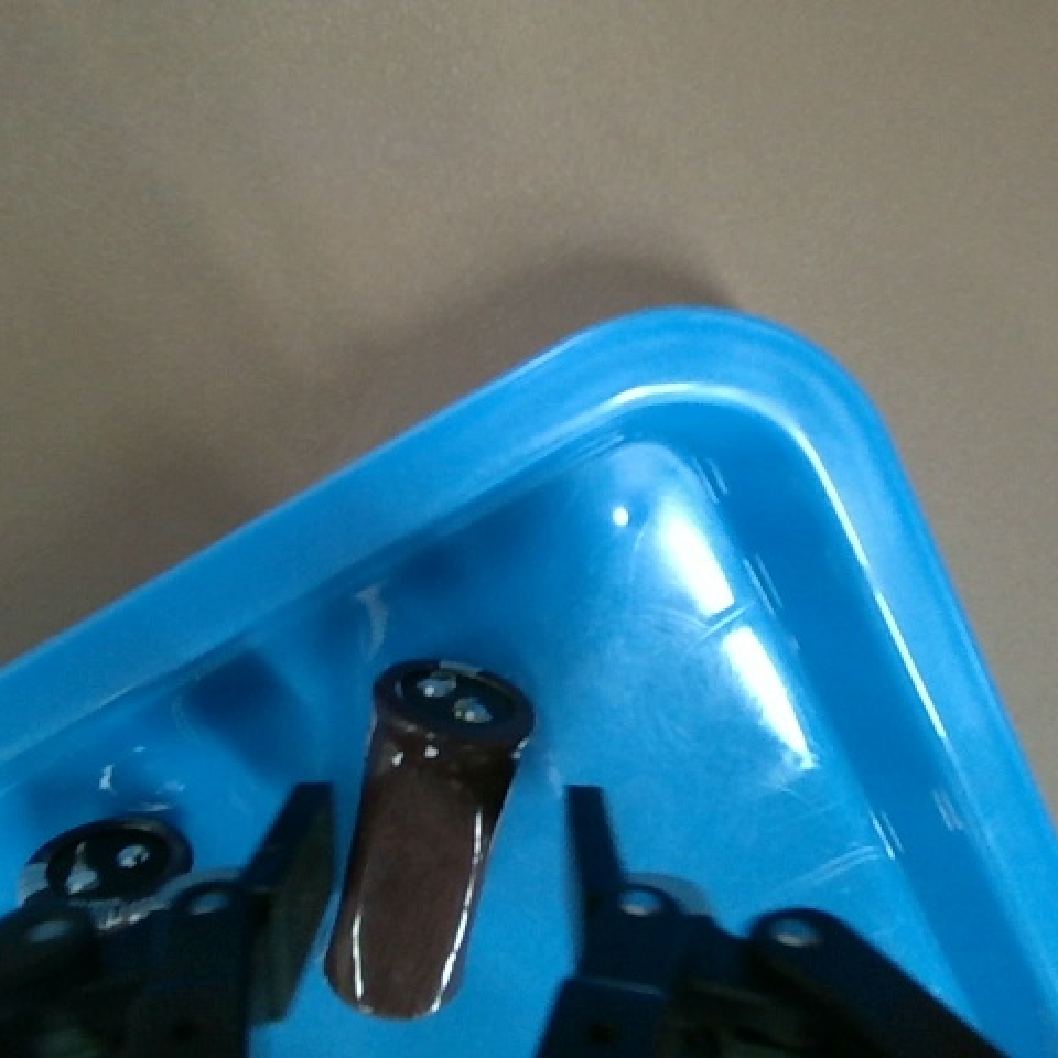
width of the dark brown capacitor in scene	2.3 cm
